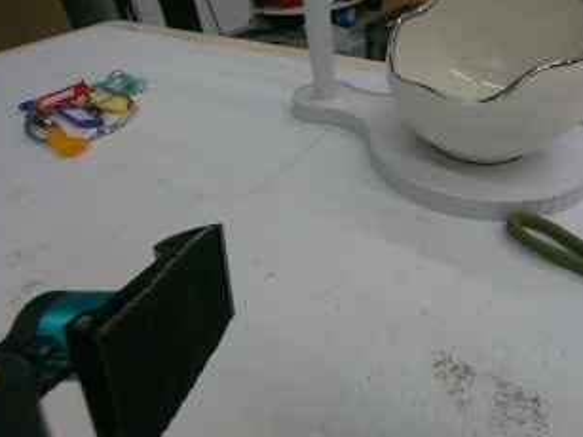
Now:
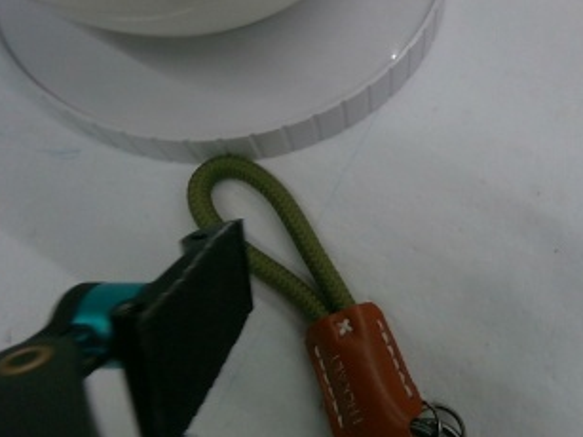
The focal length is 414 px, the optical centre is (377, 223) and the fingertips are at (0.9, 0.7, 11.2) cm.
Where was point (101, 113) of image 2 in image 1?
[442, 187]
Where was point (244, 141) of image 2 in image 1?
[518, 204]
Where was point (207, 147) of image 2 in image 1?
[502, 207]
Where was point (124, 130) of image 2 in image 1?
[457, 194]
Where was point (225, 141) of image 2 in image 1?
[510, 203]
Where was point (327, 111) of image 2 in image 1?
[564, 193]
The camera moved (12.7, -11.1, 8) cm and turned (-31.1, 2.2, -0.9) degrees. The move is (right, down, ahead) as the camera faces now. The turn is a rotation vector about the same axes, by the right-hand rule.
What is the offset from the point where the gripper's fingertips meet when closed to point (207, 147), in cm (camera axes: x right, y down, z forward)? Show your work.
In image 1: (502, 207)
Lens distortion: small
Corrected for the turn = (502, 207) rotated by (31.1, -2.2, 0.9) degrees = (509, -45)
Disparity in x = 509 − 207 = 302 px
Pixels from centre = 509 − 377 = 132 px
Depth = (focal length × move right − pixels from centre × move ahead) / disparity = (414 × 12.7 − 132 × 8) / 302 = (5257.8 − 1056) / 302 = 4201.8 / 302 = 13.9 cm
Right of the camera = (x − centre x) × depth / focal length = (207 − 377) × 13.9 / 414 = -5.7 cm
Down from the camera = (y − centre y) × depth / focal length = (147 − 223) × 13.9 / 414 = -2.6 cm
From the fingertips = (right, down, depth) − fingertips = (-5.7, -2.6, 13.9) − (0.9, 0.7, 11.2) = (-6.6, -3.3, 2.7) cm
Would the fingertips close on that exact spot? no
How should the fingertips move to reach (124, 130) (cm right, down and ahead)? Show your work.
In image 1: (457, 194)
Lens distortion: small
Corrected for the turn = (457, 194) rotated by (31.1, -2.2, 0.9) degrees = (458, -65)
Disparity in x = 458 − 124 = 334 px
Pixels from centre = 458 − 377 = 81 px
Depth = (focal length × move right − pixels from centre × move ahead) / disparity = (414 × 12.7 − 81 × 8) / 334 = (5257.8 − 648) / 334 = 4609.8 / 334 = 13.8 cm
Right of the camera = (x − centre x) × depth / focal length = (124 − 377) × 13.8 / 414 = -8.4 cm
Down from the camera = (y − centre y) × depth / focal length = (130 − 223) × 13.8 / 414 = -3.1 cm
From the fingertips = (right, down, depth) − fingertips = (-8.4, -3.1, 13.8) − (0.9, 0.7, 11.2) = (-9.3, -3.8, 2.6) cm
Would the fingertips close on that exact spot? no
